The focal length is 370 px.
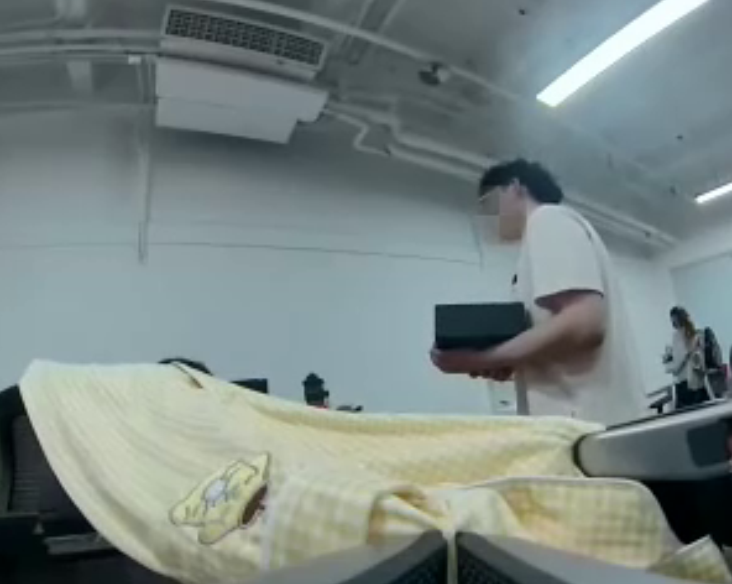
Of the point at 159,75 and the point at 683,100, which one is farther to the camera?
the point at 683,100

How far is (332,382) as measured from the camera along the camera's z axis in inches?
96.59

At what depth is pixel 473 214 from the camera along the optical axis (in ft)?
11.08

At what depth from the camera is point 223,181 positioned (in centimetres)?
252.3

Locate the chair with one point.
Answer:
[28, 570]

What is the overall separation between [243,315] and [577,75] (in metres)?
2.56

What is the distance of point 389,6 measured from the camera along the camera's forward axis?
84.94 inches

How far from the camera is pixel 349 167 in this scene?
295.4 cm

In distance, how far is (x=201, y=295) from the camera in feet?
7.49

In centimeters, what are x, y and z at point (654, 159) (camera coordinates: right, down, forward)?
(341.3, -177.8, 367.1)

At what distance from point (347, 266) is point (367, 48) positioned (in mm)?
1558

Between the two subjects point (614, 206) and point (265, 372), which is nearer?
point (265, 372)

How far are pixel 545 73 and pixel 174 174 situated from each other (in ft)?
9.61

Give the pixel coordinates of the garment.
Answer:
[275, 459]

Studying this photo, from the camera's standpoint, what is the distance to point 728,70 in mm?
2370

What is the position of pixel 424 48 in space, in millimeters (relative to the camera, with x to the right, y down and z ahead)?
(367, -1863, 2622)

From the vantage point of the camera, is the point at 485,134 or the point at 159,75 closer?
the point at 159,75

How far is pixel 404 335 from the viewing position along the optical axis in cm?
276.0

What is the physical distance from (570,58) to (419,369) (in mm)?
2833
